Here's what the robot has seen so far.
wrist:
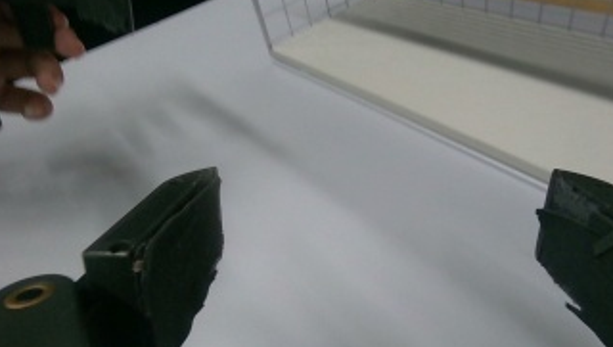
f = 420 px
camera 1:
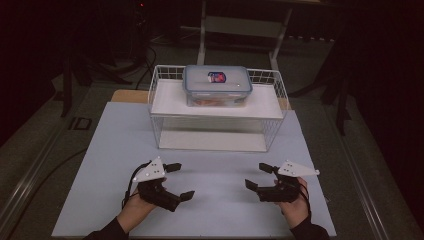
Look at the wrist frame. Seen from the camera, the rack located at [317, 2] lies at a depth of 19.5 in.
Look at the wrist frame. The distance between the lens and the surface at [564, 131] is 9.4 in.
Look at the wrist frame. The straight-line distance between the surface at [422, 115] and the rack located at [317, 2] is 10.9 in.
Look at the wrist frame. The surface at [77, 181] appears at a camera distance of 13.2 in.
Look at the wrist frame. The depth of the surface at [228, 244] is 9.9 in.
